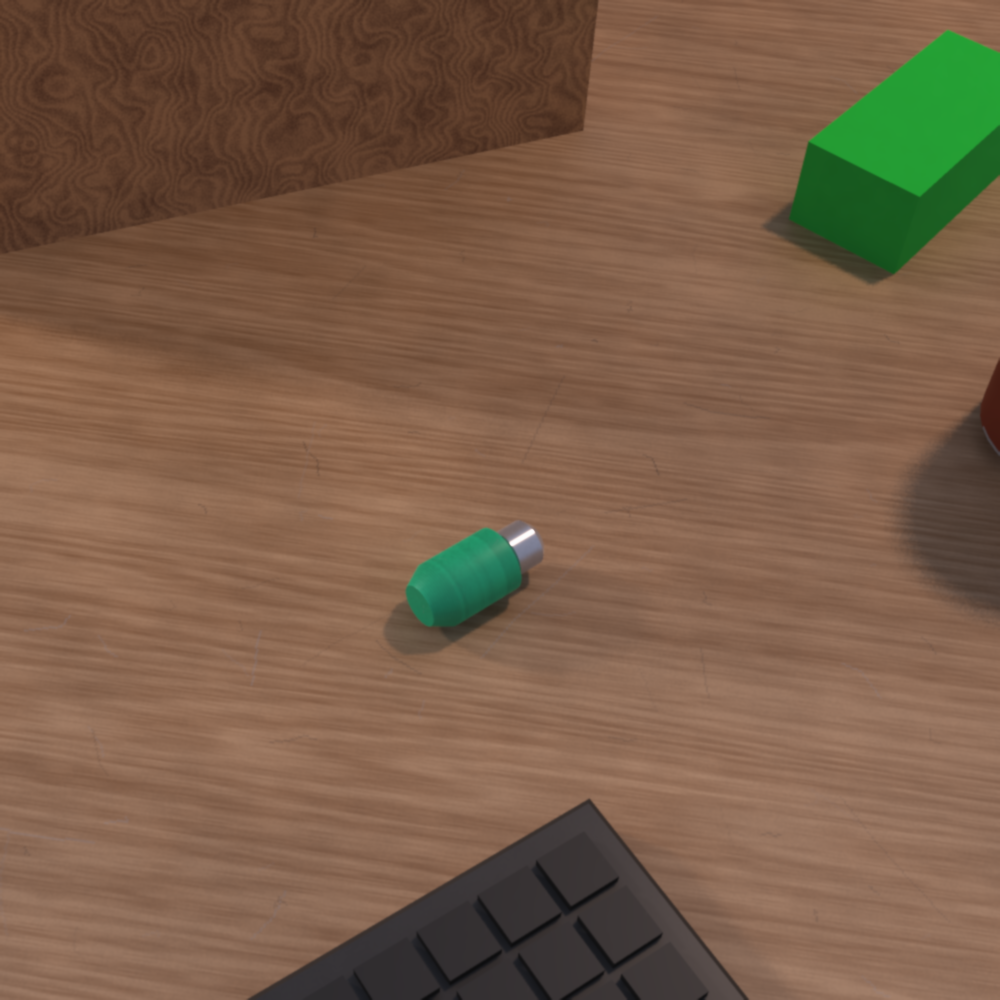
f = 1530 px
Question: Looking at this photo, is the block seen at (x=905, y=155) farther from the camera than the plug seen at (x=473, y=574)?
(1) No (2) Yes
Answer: 2

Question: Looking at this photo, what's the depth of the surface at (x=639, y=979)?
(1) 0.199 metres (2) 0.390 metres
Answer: 2

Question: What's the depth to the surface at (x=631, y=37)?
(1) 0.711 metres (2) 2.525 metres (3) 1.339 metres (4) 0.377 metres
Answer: 1

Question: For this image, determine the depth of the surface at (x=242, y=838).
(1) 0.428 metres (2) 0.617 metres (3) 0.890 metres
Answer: 1

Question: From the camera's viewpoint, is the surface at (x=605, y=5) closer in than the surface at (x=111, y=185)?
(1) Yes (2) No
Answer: 2

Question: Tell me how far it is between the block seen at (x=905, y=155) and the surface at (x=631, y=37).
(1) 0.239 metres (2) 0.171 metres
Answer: 2

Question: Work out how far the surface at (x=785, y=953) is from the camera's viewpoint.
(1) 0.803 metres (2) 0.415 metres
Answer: 2

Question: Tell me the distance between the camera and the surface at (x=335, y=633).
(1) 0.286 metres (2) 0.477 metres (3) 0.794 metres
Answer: 2

